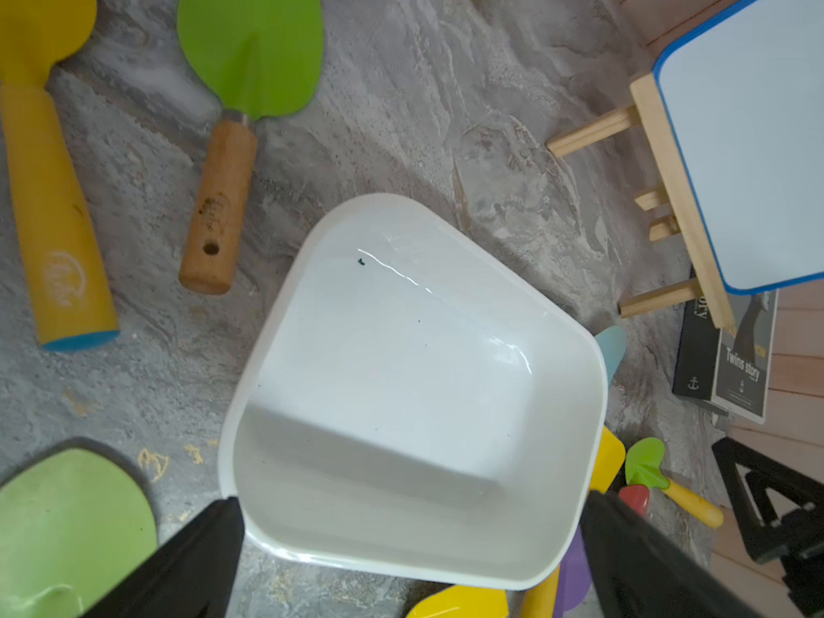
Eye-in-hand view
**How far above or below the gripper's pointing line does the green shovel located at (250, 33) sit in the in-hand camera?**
Move 12.1 cm up.

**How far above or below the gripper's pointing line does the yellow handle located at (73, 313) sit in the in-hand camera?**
Move 2.1 cm up.

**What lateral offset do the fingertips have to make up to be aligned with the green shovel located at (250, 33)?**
About 8.7 cm left, I think.

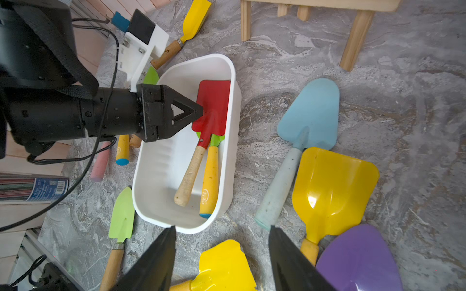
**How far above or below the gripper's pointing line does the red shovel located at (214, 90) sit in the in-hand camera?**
Move 3.8 cm up.

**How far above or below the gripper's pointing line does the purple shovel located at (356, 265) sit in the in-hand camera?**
Move 9.1 cm down.

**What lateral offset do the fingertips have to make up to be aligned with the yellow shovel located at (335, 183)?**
About 13.0 cm right, I think.

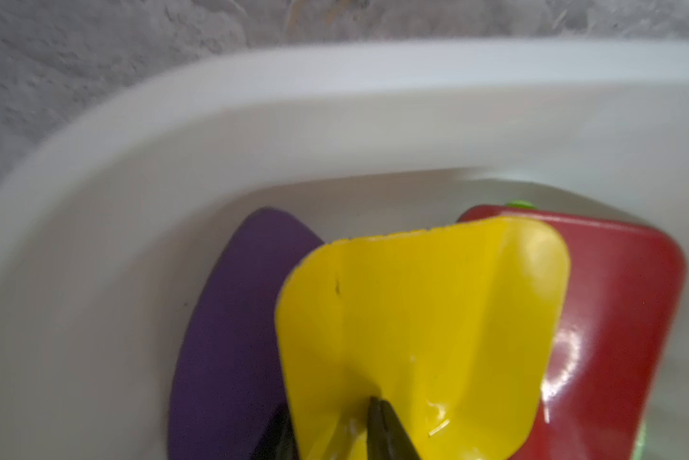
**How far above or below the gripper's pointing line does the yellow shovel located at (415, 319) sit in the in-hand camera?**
Move 3.2 cm up.

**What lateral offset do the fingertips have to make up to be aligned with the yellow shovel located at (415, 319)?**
About 2.1 cm right, I think.

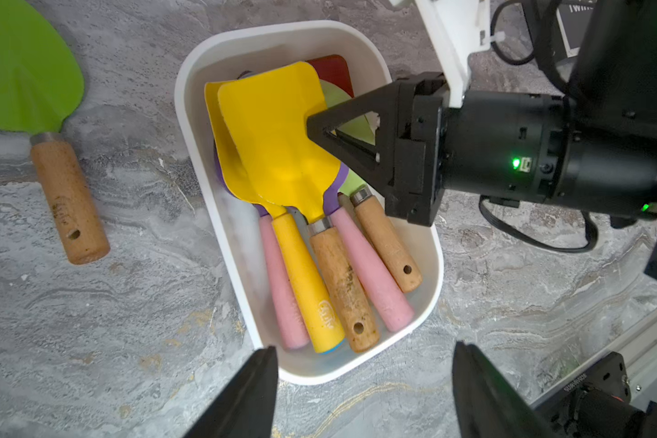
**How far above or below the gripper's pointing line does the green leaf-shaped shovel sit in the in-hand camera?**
Move 5.7 cm up.

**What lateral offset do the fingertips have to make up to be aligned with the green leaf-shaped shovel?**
About 24.3 cm left, I think.

